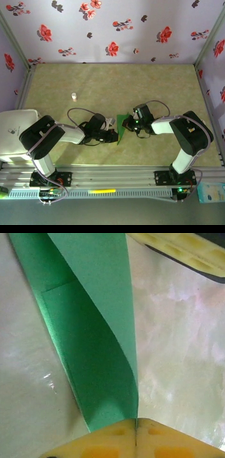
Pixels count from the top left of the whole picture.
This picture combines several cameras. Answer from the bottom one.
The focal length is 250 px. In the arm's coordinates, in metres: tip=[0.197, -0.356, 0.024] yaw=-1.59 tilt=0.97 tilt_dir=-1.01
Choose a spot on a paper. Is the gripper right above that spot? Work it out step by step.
Paper: pixel (88, 305)
Spot straight below the gripper: (120, 411)
Offset right in the picture ≈ -0.016 m
Offset up in the picture ≈ 0.041 m
Picture right, in the arm's axes = (cos(yaw), sin(yaw)) = (cos(-1.59), sin(-1.59)) = (-0.019, -1.000)
Picture up, in the arm's axes = (-sin(yaw), cos(yaw)) = (1.000, -0.019)
Move = offset right × picture right + offset up × picture up = -0.016 × (-0.019, -1.000) + 0.041 × (1.000, -0.019) = (0.041, 0.015) m
New position = tip + move = (0.197, -0.356) + (0.041, 0.015) = (0.238, -0.341) m
Distance to move = √(0.041² + 0.015²) = 0.044 m
Lined up (within 0.02 m)? 0.044 ≥ 0.02, so no
